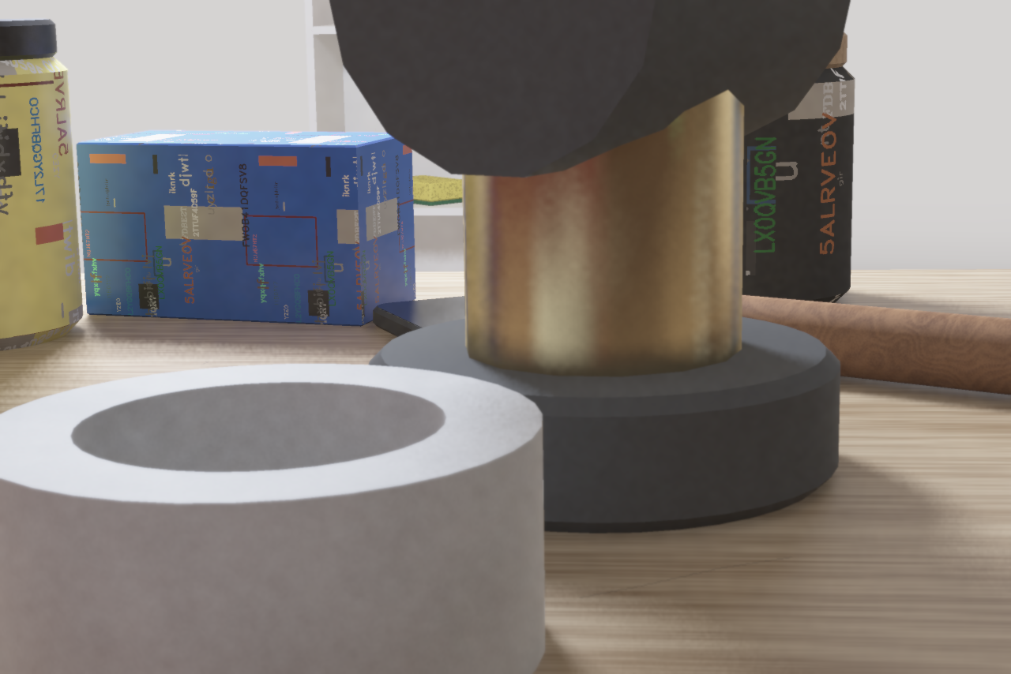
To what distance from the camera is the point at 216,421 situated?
398 millimetres

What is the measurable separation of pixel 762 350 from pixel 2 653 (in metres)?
0.23

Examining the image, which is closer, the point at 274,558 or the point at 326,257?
the point at 274,558

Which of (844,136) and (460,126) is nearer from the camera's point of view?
(460,126)

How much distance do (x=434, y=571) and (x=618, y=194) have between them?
0.512ft

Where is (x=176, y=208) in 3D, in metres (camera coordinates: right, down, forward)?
(-0.137, -0.053, 0.736)

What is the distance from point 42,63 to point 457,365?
28.8cm

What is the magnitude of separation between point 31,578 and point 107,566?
0.02 m

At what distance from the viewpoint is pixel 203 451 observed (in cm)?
39.8

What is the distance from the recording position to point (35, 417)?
371mm

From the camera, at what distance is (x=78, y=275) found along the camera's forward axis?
71.4 centimetres

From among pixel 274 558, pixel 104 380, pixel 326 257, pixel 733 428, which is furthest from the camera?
pixel 326 257

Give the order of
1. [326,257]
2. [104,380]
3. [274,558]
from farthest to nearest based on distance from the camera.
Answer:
[326,257]
[104,380]
[274,558]

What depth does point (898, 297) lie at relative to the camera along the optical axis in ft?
2.52

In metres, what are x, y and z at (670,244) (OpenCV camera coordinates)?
(0.043, -0.024, 0.457)

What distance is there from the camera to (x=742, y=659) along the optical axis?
1.179 ft

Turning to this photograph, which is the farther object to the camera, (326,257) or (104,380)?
(326,257)

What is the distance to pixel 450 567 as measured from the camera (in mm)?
325

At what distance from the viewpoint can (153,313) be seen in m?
0.75

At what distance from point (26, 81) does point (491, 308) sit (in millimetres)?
282

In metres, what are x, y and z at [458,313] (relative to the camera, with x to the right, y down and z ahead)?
(-0.019, -0.009, 0.701)

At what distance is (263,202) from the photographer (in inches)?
28.48

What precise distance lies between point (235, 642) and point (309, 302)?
0.42 meters
